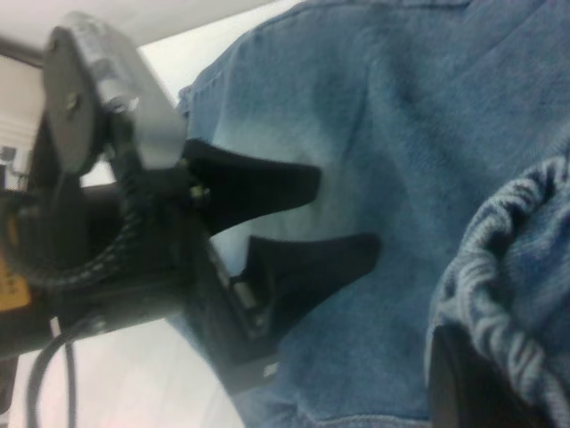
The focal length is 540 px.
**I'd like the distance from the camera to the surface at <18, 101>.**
85.3 cm

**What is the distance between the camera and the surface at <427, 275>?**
22.7 cm

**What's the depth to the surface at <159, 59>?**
57.6 cm

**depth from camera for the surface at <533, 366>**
11.8 cm

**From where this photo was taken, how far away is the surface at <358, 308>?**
24.6 cm

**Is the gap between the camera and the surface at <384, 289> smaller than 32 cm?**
yes

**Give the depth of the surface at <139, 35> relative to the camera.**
69.4 cm

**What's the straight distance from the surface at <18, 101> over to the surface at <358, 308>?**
78.4 cm

